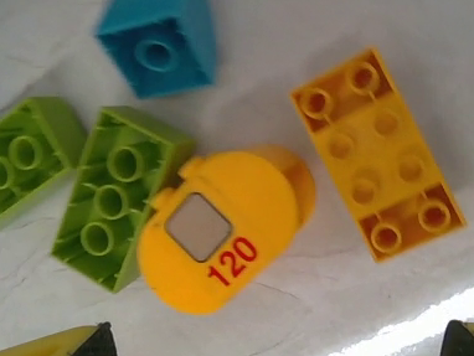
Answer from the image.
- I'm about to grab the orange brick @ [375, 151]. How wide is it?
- About 3.1 cm.
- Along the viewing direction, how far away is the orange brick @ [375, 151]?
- 15.3 cm, roughly.
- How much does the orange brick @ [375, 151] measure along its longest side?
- I'd put the orange brick @ [375, 151] at 6.1 cm.
